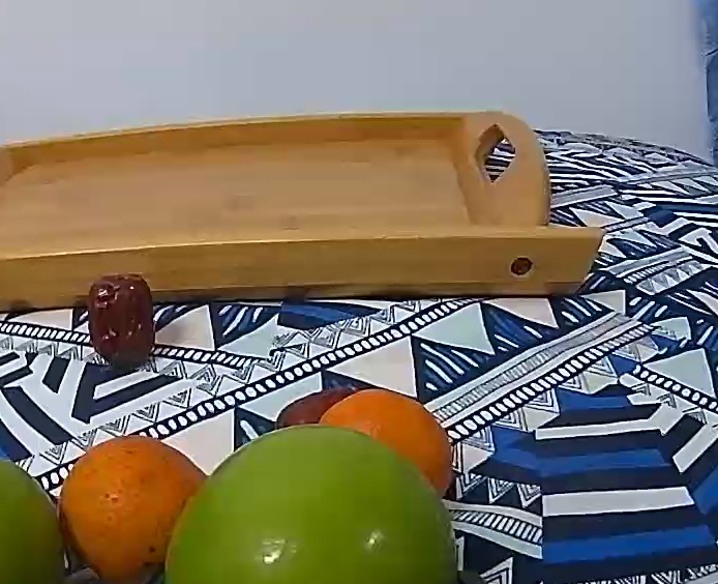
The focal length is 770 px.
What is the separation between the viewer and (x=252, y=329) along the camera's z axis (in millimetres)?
283

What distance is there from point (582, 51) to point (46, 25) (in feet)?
1.72

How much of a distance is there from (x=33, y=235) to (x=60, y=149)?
175mm

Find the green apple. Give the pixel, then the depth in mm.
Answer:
(311, 563), 117 mm

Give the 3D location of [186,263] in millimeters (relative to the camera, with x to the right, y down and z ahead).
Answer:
(-66, -12, 294)

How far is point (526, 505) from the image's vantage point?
0.647 ft

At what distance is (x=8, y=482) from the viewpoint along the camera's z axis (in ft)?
0.50

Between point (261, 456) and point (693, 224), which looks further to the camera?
point (693, 224)

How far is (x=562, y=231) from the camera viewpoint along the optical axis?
0.945 feet

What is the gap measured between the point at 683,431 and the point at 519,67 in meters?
0.56

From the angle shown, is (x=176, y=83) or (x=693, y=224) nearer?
(x=693, y=224)

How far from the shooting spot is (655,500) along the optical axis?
0.20 meters

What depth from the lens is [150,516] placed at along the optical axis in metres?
0.16

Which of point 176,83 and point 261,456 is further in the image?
point 176,83

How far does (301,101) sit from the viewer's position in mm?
731

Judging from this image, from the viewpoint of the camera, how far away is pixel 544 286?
11.72 inches

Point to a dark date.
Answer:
(317, 408)

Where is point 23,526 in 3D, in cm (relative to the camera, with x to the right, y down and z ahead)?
(-7.1, 4.8, 14.6)

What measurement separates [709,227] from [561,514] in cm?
27.9
